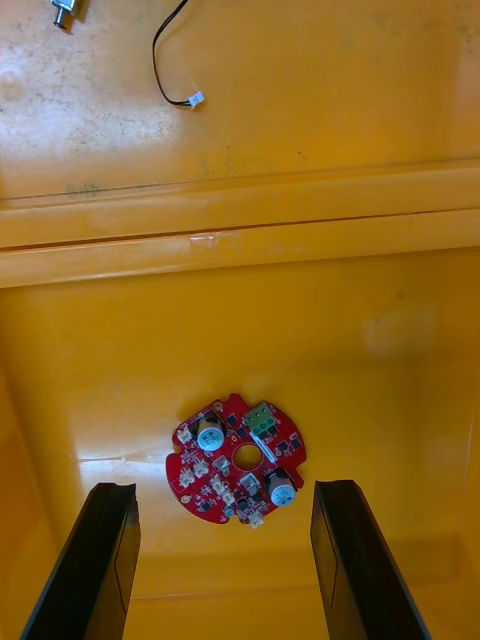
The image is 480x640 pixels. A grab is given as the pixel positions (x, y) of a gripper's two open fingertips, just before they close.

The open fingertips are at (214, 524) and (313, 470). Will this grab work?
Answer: Yes

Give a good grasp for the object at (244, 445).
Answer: [[161, 480], [258, 400]]

